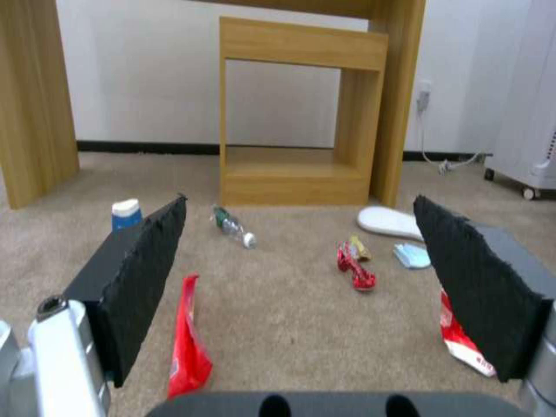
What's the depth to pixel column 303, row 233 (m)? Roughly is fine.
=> About 0.92 m.
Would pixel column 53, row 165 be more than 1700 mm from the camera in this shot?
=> No.
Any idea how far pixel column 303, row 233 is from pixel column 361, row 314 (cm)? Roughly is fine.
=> It comes to 33 cm.
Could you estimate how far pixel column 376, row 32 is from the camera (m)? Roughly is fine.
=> 1.21 m, roughly.
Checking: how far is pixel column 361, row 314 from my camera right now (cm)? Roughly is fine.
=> I'd say 62 cm.
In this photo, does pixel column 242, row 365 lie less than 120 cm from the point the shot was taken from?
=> Yes.
